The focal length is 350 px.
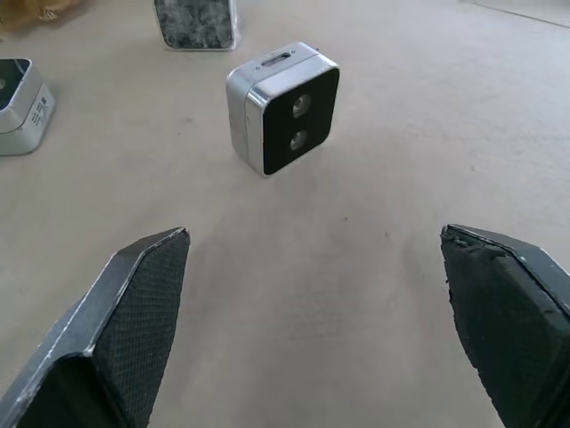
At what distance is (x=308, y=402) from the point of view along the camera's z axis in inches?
3.65

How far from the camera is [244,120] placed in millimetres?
131

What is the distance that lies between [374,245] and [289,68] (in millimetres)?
71

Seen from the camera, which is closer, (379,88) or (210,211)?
(210,211)

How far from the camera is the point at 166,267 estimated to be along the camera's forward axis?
83 mm

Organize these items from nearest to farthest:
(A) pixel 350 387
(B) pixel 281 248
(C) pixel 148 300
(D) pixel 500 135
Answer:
(C) pixel 148 300 → (A) pixel 350 387 → (B) pixel 281 248 → (D) pixel 500 135

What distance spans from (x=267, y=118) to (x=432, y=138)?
8.1 cm

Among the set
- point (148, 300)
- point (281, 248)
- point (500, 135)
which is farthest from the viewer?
point (500, 135)

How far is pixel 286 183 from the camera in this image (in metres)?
0.143

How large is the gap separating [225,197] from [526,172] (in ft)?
0.409

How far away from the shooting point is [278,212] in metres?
0.133

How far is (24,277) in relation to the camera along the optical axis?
0.116 m

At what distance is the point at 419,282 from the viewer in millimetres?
114

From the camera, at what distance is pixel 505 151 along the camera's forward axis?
0.503 ft

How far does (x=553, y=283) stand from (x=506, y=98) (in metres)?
0.148

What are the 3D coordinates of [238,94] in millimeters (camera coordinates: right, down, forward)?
(-15, -43, 126)

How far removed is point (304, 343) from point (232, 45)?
0.547 feet

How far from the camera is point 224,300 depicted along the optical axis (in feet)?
0.361

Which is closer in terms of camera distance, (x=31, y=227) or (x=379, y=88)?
(x=31, y=227)

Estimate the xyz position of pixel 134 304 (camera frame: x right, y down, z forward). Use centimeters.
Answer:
(-2.8, 1.7, 6.7)

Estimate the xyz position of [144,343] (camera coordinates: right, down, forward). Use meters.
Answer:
(-0.027, 0.026, 0.069)

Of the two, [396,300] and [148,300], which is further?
[396,300]

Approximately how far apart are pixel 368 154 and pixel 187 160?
78mm
